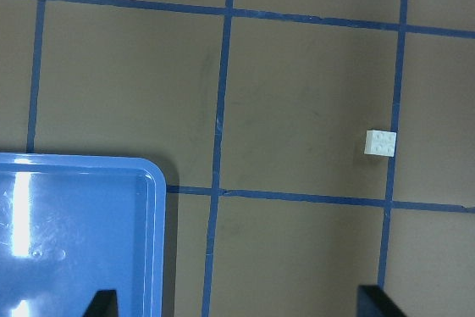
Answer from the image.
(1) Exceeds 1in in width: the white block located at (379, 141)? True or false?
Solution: true
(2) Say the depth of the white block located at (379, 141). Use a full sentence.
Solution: Seen from the camera, the white block located at (379, 141) lies at a depth of 0.523m.
